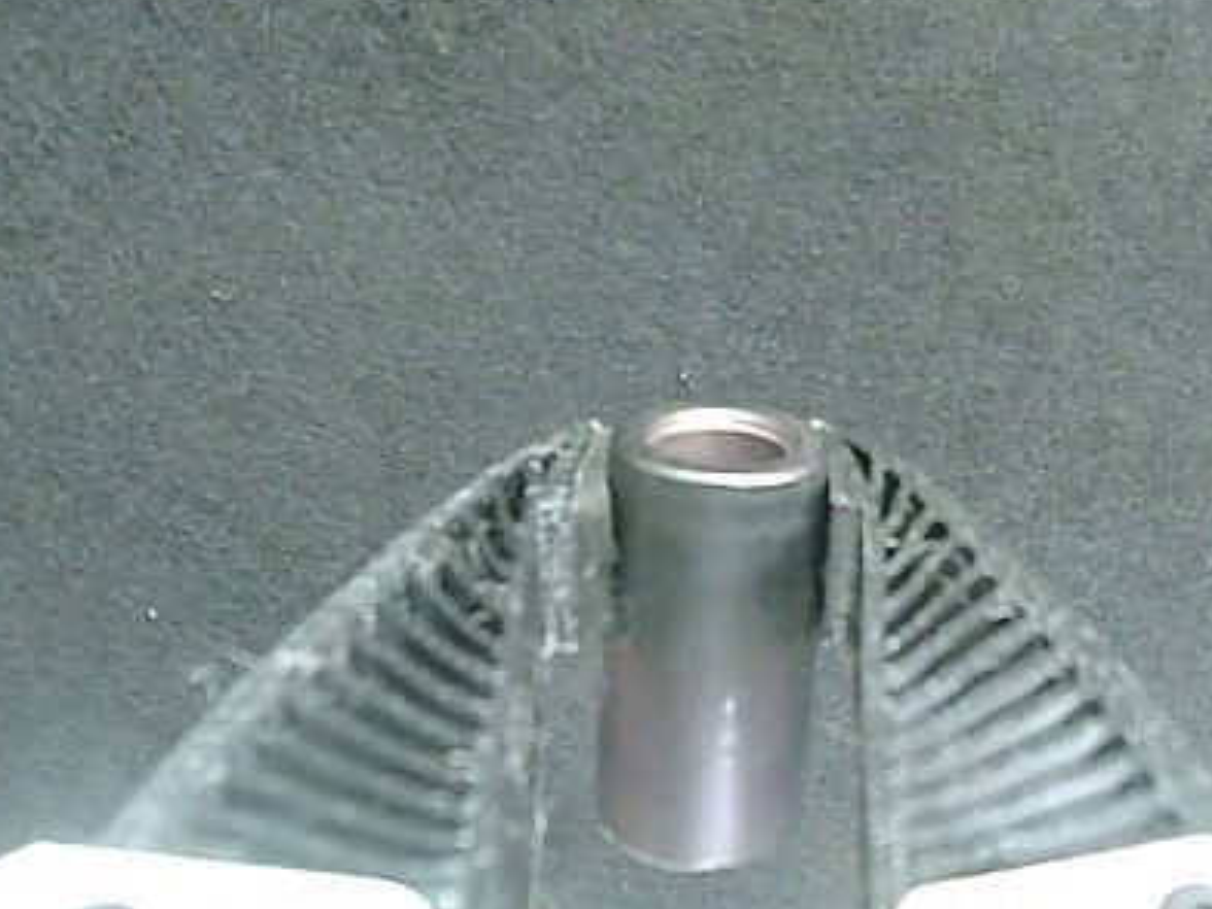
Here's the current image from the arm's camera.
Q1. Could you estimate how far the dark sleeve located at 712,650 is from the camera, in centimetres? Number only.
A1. 12.7

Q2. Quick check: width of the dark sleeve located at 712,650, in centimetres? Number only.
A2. 1.9

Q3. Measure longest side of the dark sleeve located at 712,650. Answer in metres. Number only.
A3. 0.043

